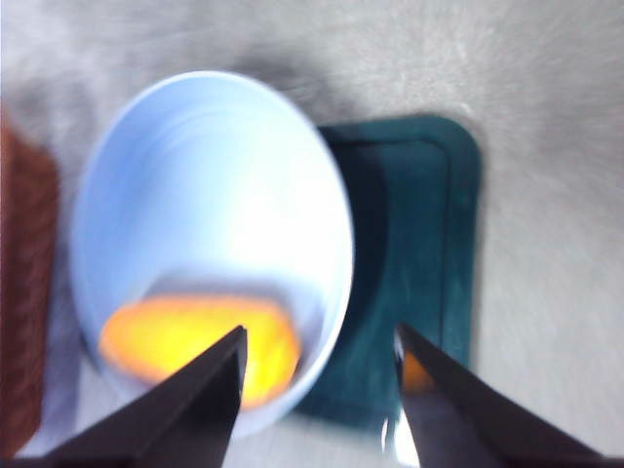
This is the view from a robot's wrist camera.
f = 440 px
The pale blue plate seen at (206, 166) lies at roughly 10.8 in from the camera.
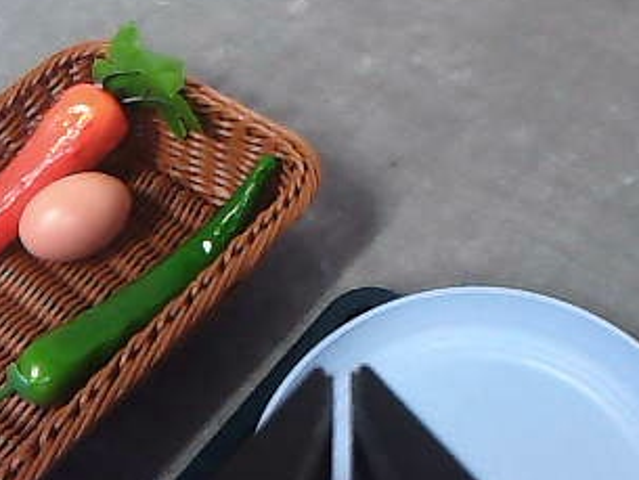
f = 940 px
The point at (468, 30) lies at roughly 24.3 in from the camera.
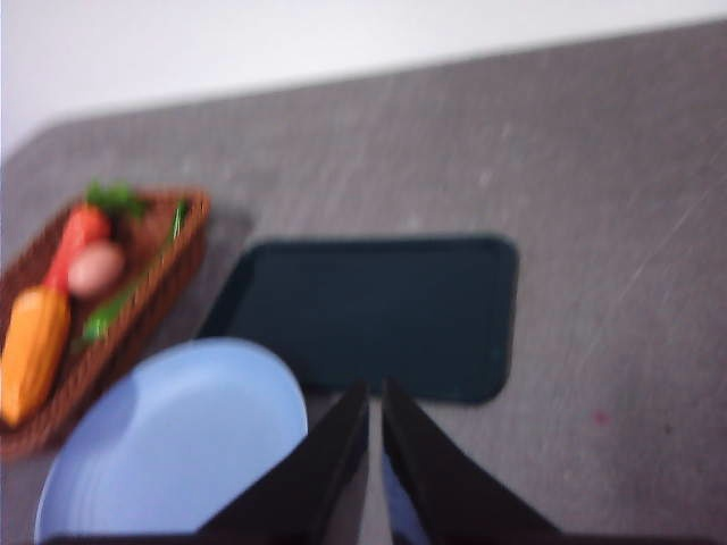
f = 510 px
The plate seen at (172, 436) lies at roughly 15.6 in from the camera.
